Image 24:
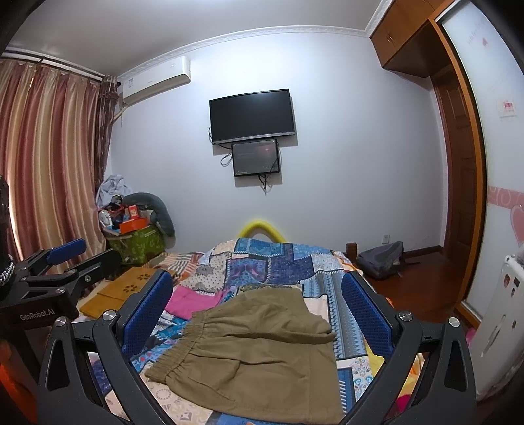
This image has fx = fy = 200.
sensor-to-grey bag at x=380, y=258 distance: 1.5 m
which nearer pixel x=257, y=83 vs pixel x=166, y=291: pixel x=166, y=291
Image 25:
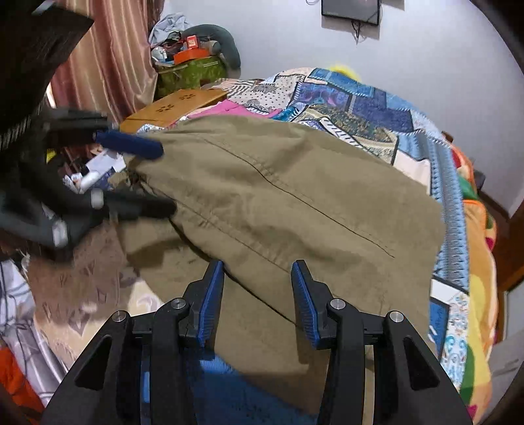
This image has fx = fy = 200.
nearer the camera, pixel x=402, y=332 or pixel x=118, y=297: pixel x=402, y=332
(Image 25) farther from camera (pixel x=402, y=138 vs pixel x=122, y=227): pixel x=402, y=138
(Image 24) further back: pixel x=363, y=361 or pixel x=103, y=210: pixel x=103, y=210
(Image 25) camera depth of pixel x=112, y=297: 0.1 m
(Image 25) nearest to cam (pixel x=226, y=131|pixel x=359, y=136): pixel x=226, y=131
